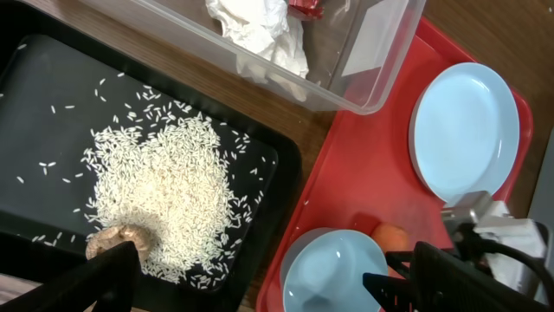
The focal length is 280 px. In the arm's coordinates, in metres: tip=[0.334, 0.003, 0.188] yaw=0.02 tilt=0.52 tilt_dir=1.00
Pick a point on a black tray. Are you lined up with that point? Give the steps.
Black tray: at (36, 95)
Where the gripper would land: (217, 184)
Gap right in the image ≈ -0.150 m
Gap up in the image ≈ 0.080 m
Image right, in the arm's axes = (cos(yaw), sin(yaw)) = (cos(0.02), sin(0.02)) = (1.000, 0.020)
Image up, in the arm's axes = (-sin(yaw), cos(yaw)) = (-0.020, 1.000)
Move = gap right × image right + gap up × image up = -0.150 × (1.000, 0.020) + 0.080 × (-0.020, 1.000) = (-0.152, 0.077) m
Goal = tip + move = (0.334, 0.003) + (-0.152, 0.077) = (0.182, 0.080) m
Length of the move = √((-0.152)² + 0.077²) = 0.170 m
Lined up (within 0.02 m)? 0.170 ≥ 0.02, so no
